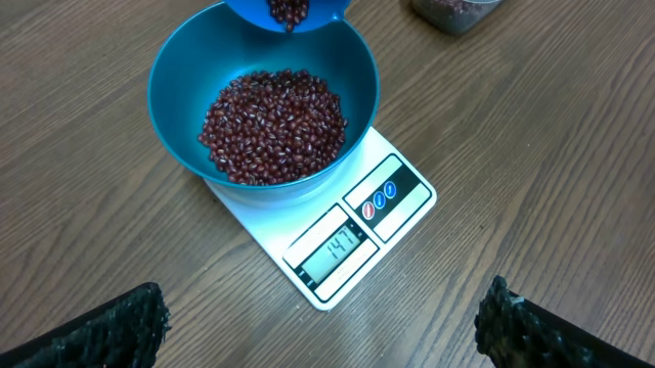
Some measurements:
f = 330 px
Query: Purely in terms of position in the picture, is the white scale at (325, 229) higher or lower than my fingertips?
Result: higher
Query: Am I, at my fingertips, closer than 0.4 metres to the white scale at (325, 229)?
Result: yes
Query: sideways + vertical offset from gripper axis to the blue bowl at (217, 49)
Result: 0.096 metres to the left / 0.052 metres up
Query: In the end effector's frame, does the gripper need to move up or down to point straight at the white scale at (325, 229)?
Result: down
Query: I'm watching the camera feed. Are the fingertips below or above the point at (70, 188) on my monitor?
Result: below
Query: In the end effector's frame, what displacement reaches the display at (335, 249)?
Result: 0.006 metres to the right / 0.105 metres down / 0.163 metres forward
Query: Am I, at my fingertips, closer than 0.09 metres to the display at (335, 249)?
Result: no
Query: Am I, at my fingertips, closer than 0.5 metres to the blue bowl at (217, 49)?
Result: yes
